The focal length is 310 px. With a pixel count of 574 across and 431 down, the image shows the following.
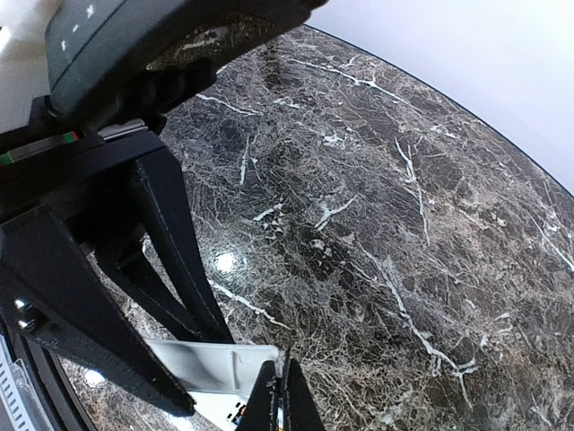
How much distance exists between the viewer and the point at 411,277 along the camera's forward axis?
12.36 inches

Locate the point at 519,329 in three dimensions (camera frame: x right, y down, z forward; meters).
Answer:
(0.285, 0.133, 0.269)

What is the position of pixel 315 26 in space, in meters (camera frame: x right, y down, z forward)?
(0.085, -0.441, 0.621)

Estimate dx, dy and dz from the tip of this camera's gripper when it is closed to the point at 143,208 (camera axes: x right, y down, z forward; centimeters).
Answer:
(-4.5, -5.4, 0.2)

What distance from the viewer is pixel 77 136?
8.1cm

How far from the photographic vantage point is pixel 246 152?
16.23 inches

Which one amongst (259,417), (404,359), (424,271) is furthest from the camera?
(424,271)

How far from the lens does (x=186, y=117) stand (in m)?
0.46

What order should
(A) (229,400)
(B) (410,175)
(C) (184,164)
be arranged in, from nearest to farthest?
1. (A) (229,400)
2. (B) (410,175)
3. (C) (184,164)

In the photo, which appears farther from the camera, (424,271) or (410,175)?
(410,175)

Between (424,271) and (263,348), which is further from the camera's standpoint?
(424,271)

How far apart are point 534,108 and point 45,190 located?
0.59 metres

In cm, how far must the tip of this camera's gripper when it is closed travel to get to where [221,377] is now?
2.0

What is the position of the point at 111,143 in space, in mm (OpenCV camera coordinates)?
(-55, -24, 89)

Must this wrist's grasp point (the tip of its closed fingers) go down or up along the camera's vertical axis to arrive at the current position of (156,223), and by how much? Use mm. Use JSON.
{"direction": "up", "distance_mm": 50}

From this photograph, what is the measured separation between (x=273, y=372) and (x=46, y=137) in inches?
3.78

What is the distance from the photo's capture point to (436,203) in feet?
1.18

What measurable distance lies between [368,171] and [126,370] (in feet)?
1.20

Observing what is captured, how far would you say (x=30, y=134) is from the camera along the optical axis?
0.07m

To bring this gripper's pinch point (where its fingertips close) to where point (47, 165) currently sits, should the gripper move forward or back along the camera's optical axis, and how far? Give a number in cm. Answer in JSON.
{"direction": "back", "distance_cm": 2.7}

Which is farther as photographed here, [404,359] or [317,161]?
[317,161]

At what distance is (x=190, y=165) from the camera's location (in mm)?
406

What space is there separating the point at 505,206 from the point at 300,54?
0.45 meters

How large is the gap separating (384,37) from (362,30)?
2.03 inches

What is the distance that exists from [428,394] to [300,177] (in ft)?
0.96

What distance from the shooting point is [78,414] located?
244 mm

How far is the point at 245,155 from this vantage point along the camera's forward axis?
0.41 meters
